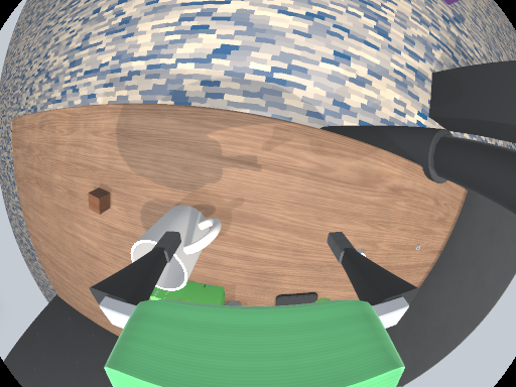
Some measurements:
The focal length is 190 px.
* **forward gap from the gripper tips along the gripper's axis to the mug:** 9 centimetres
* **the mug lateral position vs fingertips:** 7 centimetres to the left
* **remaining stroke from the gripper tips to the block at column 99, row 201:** 12 centimetres
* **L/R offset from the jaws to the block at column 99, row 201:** 24 centimetres to the left
